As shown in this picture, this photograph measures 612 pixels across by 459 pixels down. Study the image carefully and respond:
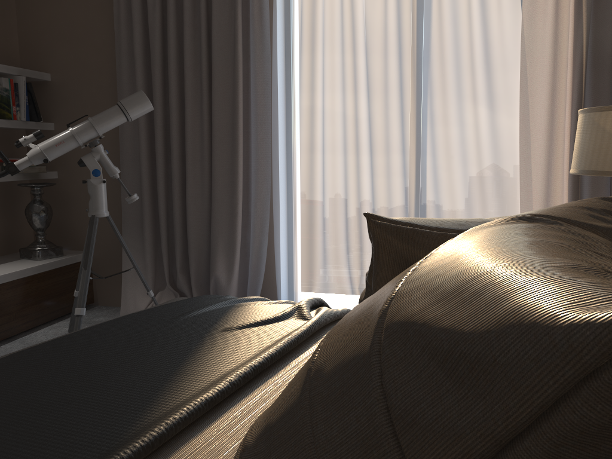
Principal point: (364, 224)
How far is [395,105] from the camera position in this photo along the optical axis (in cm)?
313

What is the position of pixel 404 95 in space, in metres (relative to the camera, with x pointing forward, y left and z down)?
(3.03, -0.23, -0.74)

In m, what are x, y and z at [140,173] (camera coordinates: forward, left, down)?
(3.32, 1.41, -0.32)

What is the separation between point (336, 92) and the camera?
10.3 feet

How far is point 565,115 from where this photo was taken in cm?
285

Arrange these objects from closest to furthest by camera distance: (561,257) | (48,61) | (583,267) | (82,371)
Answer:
(583,267) < (561,257) < (82,371) < (48,61)

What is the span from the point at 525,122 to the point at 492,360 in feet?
9.27

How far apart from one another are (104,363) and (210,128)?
2308mm

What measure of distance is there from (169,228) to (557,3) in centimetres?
265

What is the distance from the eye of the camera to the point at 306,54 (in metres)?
3.09

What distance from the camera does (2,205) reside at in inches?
136

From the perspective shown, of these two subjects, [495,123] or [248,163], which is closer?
[495,123]

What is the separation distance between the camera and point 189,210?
127 inches

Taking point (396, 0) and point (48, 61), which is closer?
point (396, 0)

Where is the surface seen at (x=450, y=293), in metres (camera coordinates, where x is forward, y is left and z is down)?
(0.40, -0.07, 0.05)

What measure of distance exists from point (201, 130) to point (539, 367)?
3.20m

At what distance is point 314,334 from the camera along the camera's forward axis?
1361mm

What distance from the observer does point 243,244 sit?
330 cm

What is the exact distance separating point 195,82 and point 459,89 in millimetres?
1590

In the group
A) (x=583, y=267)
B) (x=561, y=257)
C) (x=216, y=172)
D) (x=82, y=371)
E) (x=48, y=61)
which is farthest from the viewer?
(x=48, y=61)

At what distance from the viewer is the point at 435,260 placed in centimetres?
50

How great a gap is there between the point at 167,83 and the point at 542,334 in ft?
11.3

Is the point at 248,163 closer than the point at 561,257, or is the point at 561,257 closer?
the point at 561,257
